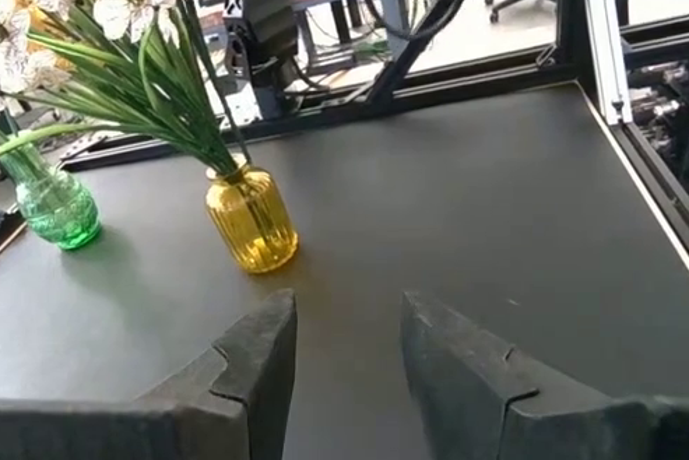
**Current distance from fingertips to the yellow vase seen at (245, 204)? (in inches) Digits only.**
10.6

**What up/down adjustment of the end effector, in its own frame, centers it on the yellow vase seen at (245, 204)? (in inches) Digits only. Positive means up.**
-1.9

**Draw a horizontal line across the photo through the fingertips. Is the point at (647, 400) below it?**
yes

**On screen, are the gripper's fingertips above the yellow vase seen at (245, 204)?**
no

